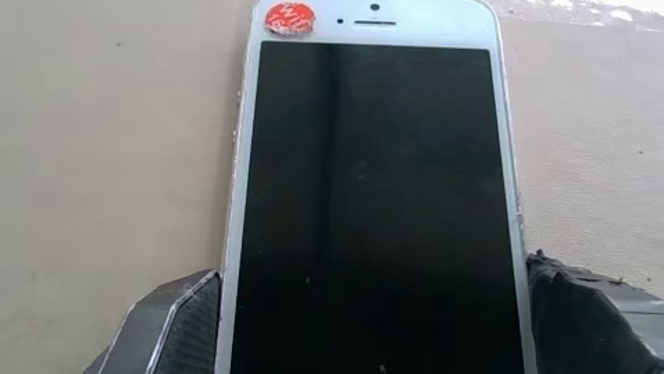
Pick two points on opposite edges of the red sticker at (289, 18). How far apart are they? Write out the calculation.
Actual span ~ 1.2 cm
Edge pixels: (264, 18), (314, 18)
Span in the image = 314 - 264 = 50 px
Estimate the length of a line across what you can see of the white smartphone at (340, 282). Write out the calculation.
Actual span ~ 5.6 cm
Edge pixels: (222, 282), (527, 282)
Span in the image = 527 - 222 = 305 px
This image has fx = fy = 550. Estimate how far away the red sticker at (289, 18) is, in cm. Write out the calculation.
Distance from the camera = focal length * actual span / span in the image = 550 * 1.2 / 50 = 13.2 cm
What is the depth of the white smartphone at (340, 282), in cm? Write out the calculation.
Distance from the camera = focal length * actual span / span in the image = 550 * 5.6 / 305 = 10.1 cm
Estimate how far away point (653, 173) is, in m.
0.130
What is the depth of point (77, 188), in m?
0.121
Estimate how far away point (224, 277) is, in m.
0.101
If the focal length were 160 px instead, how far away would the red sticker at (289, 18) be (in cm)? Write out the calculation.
Distance from the camera = focal length * actual span / span in the image = 160 * 1.2 / 50 = 3.8 cm
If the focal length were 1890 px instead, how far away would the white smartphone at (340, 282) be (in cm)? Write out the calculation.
Distance from the camera = focal length * actual span / span in the image = 1890 * 5.6 / 305 = 34.7 cm
